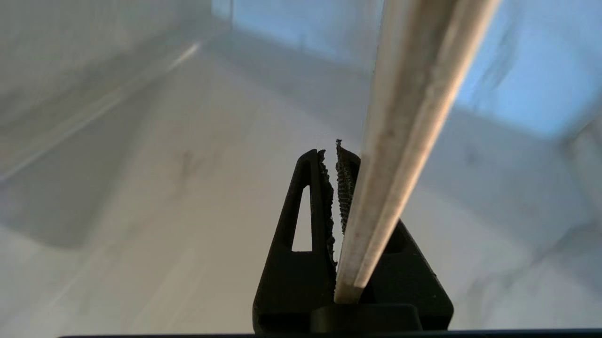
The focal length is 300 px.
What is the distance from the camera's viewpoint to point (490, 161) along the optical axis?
493mm

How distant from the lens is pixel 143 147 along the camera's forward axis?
14.86 inches

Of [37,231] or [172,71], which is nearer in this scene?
[37,231]

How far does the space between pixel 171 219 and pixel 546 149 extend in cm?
63.2

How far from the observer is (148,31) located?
47.5 centimetres

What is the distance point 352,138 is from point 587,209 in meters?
0.373

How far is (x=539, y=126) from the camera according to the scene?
0.565m

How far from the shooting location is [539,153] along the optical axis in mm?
533

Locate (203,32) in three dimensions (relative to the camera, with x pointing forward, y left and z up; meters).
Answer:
(0.565, 0.183, 0.261)

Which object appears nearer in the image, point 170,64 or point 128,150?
point 128,150

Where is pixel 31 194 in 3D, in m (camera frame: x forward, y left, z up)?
(0.303, 0.273, -0.024)

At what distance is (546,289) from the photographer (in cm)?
35.3

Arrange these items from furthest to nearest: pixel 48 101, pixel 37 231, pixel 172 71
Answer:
pixel 172 71, pixel 48 101, pixel 37 231

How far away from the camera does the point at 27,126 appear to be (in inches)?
13.44

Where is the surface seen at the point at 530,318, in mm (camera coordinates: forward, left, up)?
(328, -251, -162)

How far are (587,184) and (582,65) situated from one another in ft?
0.635

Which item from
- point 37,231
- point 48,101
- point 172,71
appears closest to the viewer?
point 37,231

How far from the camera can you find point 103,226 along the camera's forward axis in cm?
30.2

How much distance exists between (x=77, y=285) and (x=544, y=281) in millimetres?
501

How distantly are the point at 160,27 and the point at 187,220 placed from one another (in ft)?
1.152

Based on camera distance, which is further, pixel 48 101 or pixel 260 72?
pixel 260 72

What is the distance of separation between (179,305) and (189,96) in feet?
1.001

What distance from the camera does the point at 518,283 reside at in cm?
35.2
